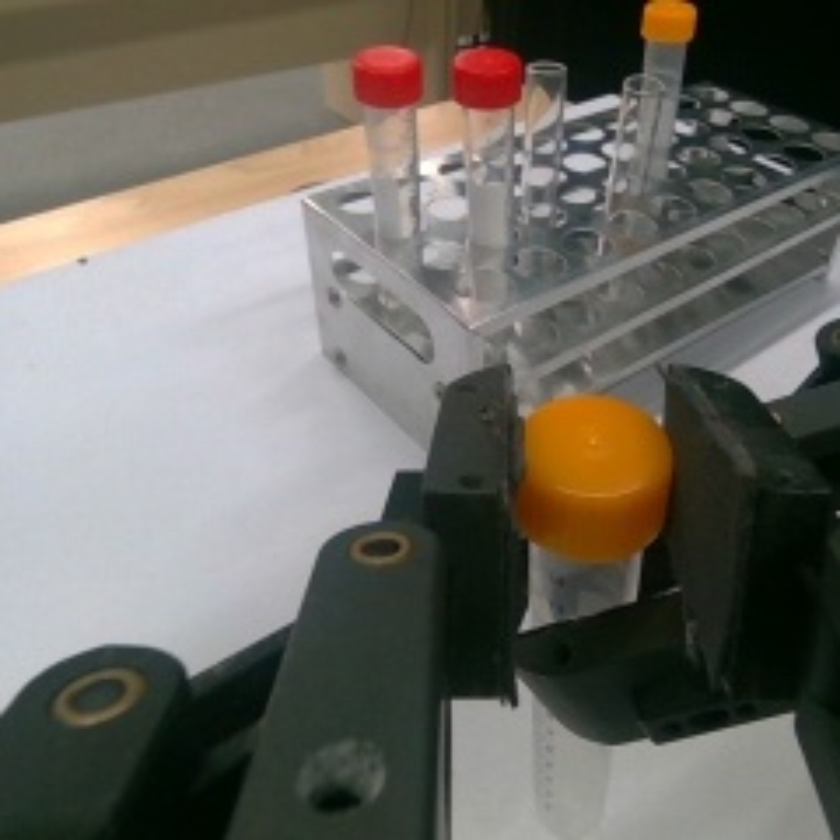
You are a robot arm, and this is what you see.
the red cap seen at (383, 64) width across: 2.0 cm
